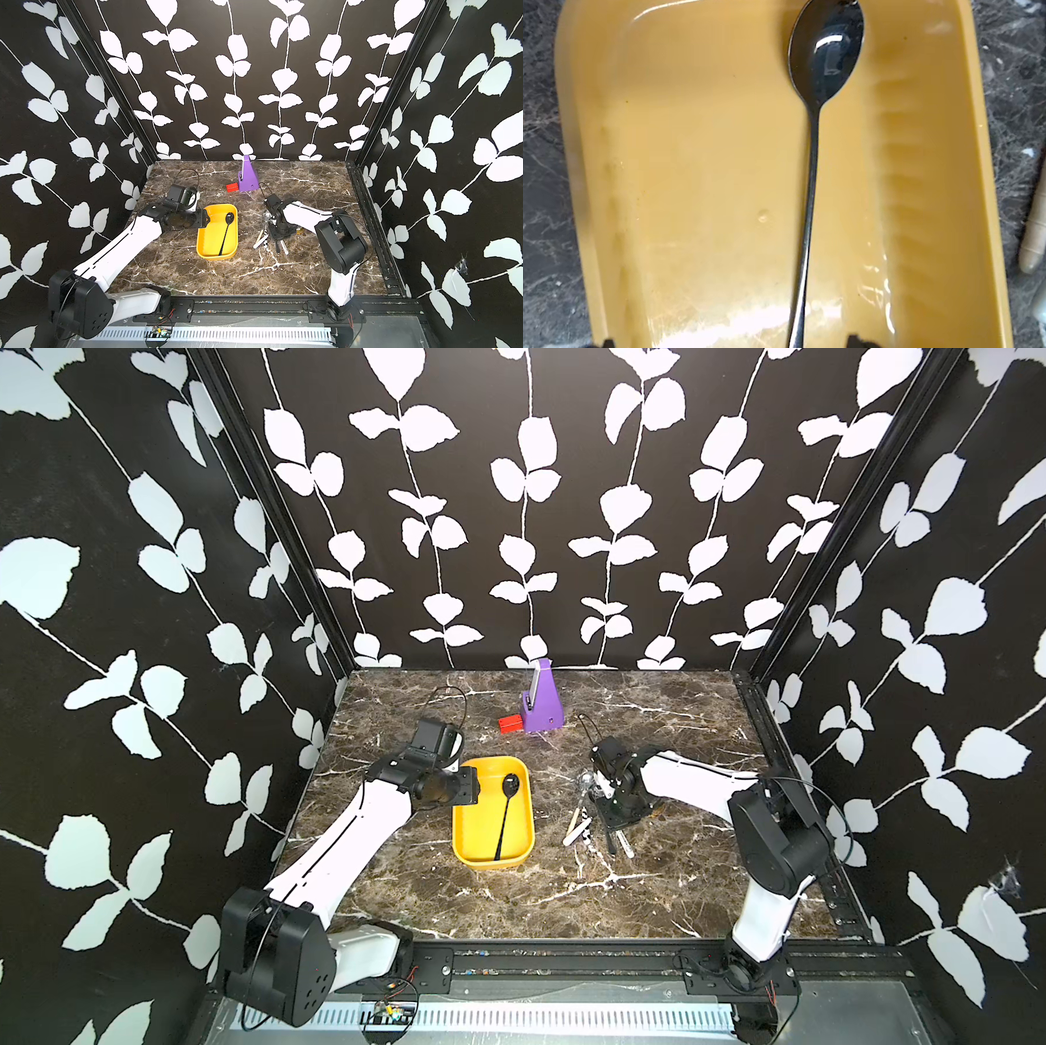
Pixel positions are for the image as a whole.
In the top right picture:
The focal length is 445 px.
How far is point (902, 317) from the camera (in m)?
0.24
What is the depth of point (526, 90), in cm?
20.6
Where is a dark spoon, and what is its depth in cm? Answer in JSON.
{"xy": [810, 191], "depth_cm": 22.9}
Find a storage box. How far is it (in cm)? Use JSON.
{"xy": [703, 150], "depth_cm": 22.0}
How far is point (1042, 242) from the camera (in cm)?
25.9
